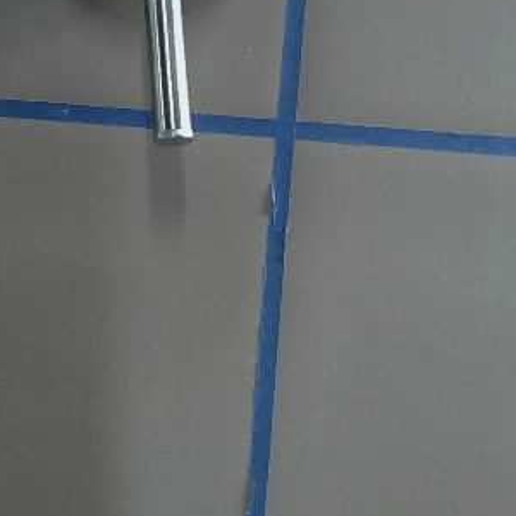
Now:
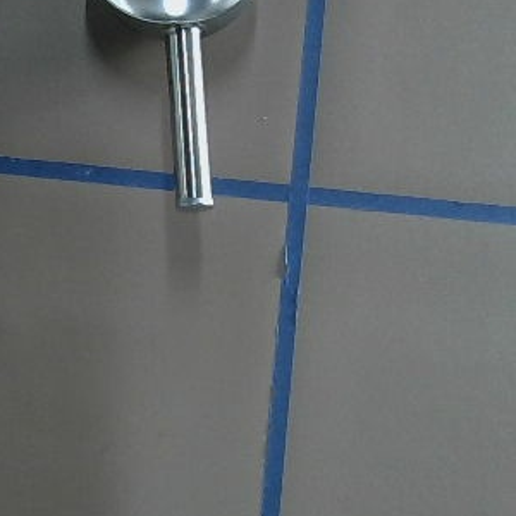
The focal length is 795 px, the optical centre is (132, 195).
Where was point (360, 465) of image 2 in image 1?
[352, 407]
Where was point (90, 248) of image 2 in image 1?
[70, 190]
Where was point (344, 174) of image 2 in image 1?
[333, 107]
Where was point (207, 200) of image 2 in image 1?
[186, 132]
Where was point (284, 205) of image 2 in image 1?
[271, 141]
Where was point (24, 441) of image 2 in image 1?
[6, 388]
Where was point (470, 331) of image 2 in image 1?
[466, 267]
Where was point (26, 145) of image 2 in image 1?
[1, 84]
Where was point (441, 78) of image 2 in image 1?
[434, 4]
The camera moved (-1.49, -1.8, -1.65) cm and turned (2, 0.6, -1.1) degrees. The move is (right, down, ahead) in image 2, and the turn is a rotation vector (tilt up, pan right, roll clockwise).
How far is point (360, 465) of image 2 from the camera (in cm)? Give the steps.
Match in image 1: (352, 407)
Lens distortion: small
Without the rotation = (352, 407) rotated by (-2, -0.6, 1.1) degrees = (341, 441)
Shift in y = 441 - 465 = -24 px
Pixels from centre = 441 - 195 = 246 px
Depth = (focal length · move down - pixels from centre · move ahead) / shift = (795 · (-1.8) - 246 · (-1.65)) / (-24) = (-1431 - (-405.9)) / (-24) = -1025.1 / (-24) = 42.7 cm
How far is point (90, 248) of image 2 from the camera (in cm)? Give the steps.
Match in image 1: (70, 190)
Lens distortion: small
Without the rotation = (70, 190) rotated by (-2, -0.6, 1.1) degrees = (61, 216)
Shift in y = 216 - 248 = -32 px
Pixels from centre = 216 - 195 = 21 px
Depth = (focal length · move down - pixels from centre · move ahead) / shift = (795 · (-1.8) - 21 · (-1.65)) / (-32) = (-1431 - (-34.65)) / (-32) = -1396.35 / (-32) = 43.6 cm
